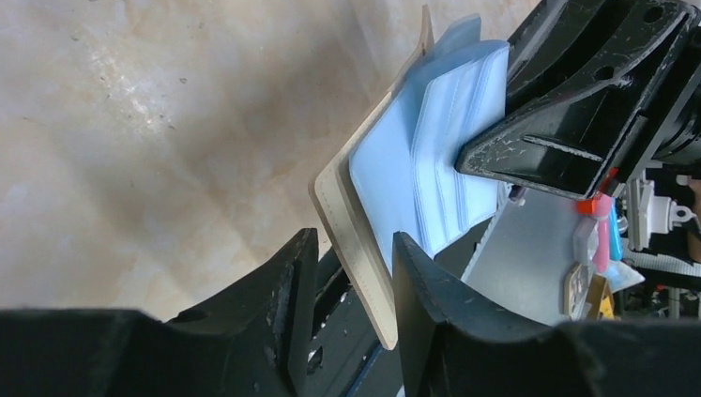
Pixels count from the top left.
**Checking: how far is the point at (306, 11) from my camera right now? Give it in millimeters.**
Around 237 millimetres

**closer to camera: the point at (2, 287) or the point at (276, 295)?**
The point at (276, 295)

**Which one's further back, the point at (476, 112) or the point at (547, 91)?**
The point at (547, 91)

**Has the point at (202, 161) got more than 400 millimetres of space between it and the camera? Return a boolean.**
False

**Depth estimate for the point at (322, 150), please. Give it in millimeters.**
Around 256 millimetres

